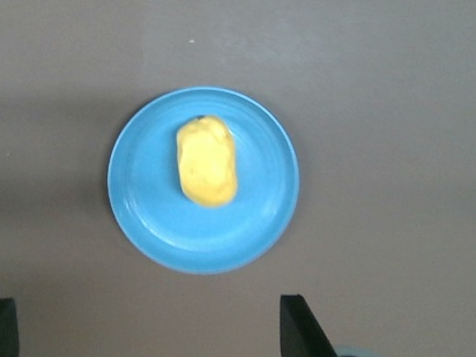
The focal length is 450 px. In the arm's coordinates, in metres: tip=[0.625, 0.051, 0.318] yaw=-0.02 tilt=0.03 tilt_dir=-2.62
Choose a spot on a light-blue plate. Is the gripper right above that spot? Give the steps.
Light-blue plate: at (181, 235)
Spot straight below the gripper: (173, 159)
Offset right in the image ≈ 0.008 m
Offset up in the image ≈ -0.083 m
Image right, in the arm's axes = (cos(yaw), sin(yaw)) = (cos(-0.02), sin(-0.02)) = (1.000, -0.020)
Image up, in the arm's axes = (-sin(yaw), cos(yaw)) = (0.020, 1.000)
Move = offset right * image right + offset up * image up = 0.008 * (1.000, -0.020) + (-0.083) * (0.020, 1.000) = (0.006, -0.083) m
Goal = tip + move = (0.625, 0.051) + (0.006, -0.083) = (0.631, -0.032) m
Distance to move = sqrt(0.006^2 + (-0.083)^2) = 0.083 m
Lined up (within 0.02 m)? 0.083 >= 0.02, so no
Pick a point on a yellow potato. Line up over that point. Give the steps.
Yellow potato: at (207, 168)
Spot straight below the gripper: (173, 159)
Offset right in the image ≈ 0.033 m
Offset up in the image ≈ 0.000 m
Image right, in the arm's axes = (cos(yaw), sin(yaw)) = (cos(-0.02), sin(-0.02)) = (1.000, -0.020)
Image up, in the arm's axes = (-sin(yaw), cos(yaw)) = (0.020, 1.000)
Move = offset right * image right + offset up * image up = 0.033 * (1.000, -0.020) + 0.000 * (0.020, 1.000) = (0.033, -0.001) m
Goal = tip + move = (0.625, 0.051) + (0.033, -0.001) = (0.658, 0.050) m
Distance to move = sqrt(0.033^2 + (-0.001)^2) = 0.033 m
Lined up before moving (within 0.02 m)? 0.033 >= 0.02, so no
